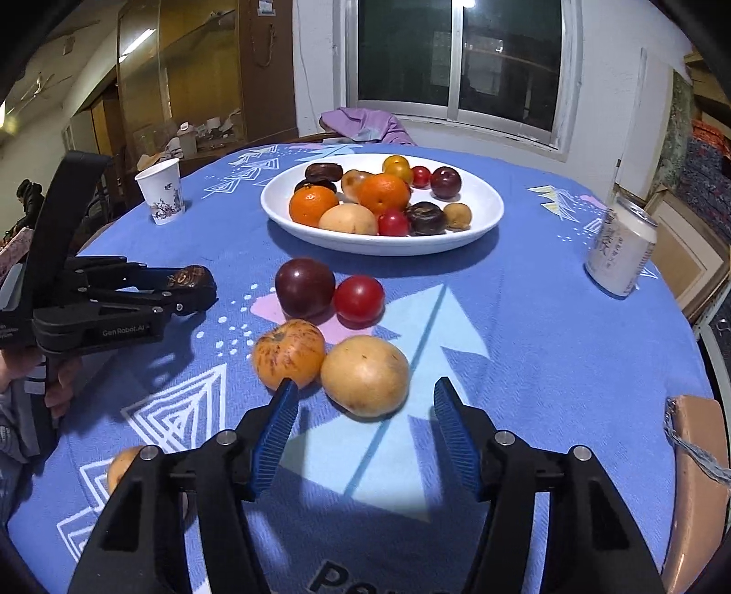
Prompt: 2 cm wide hole, the orange speckled fruit at (x=288, y=352) pass or not
Options: No | Yes
Response: No

Prompt: Say the depth of the dark red plum.
Options: 4 cm | 8 cm | 16 cm | 2 cm
Response: 16 cm

Prompt: Let me know the depth of the white oval plate.
Options: 64 cm | 114 cm | 21 cm | 36 cm
Response: 21 cm

